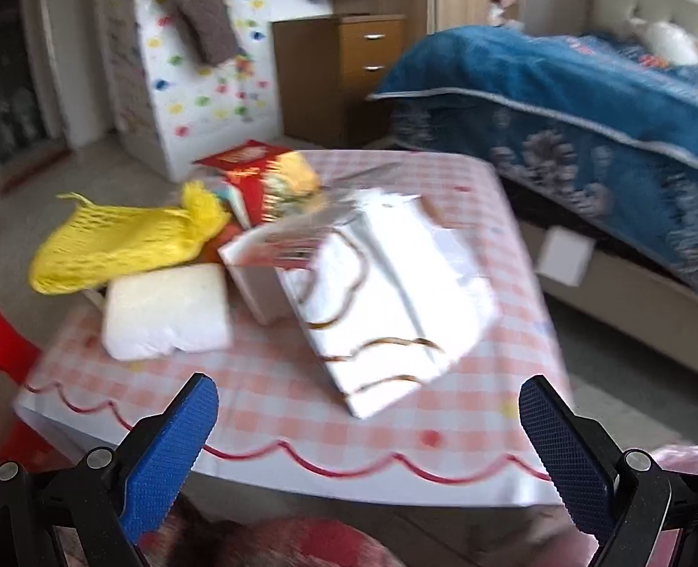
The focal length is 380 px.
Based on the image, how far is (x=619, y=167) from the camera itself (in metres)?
0.437

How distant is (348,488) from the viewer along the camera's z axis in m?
0.198

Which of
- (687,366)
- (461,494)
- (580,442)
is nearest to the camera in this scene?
(580,442)

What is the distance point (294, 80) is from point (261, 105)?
7.94 inches

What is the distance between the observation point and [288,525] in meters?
0.190

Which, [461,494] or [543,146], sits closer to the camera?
[461,494]

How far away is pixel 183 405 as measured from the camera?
92 mm

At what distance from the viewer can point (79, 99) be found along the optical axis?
209.7 centimetres

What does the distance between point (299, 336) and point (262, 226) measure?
9.8 centimetres

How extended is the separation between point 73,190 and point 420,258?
2134 millimetres

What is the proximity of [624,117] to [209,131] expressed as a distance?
59.82 inches

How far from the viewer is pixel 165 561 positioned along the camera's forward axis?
0.172 m

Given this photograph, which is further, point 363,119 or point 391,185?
point 363,119

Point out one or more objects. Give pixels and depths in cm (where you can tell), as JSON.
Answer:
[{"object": "pink checked cloth", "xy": [301, 397], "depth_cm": 24.4}, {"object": "white foam block", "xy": [166, 312], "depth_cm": 26.0}, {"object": "yellow foam net", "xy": [117, 244]}, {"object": "red box", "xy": [246, 164], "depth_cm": 32.3}]

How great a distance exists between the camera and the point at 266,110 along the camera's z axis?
162.5cm

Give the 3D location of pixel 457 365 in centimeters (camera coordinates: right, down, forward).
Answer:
(7.6, 5.8, 25.5)

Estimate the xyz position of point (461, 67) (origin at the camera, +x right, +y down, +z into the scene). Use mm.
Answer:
(170, -334, 498)

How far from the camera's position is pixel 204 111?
139.9cm
